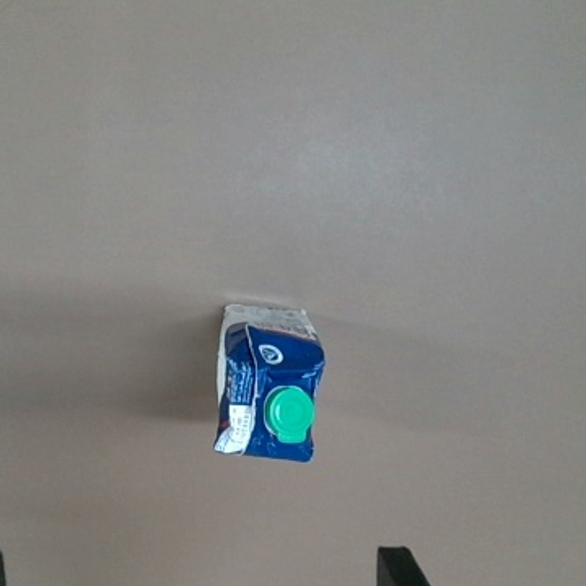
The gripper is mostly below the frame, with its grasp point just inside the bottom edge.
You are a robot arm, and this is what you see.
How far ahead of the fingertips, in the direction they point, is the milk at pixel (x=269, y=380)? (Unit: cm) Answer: 24.1
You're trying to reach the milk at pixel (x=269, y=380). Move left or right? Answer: right
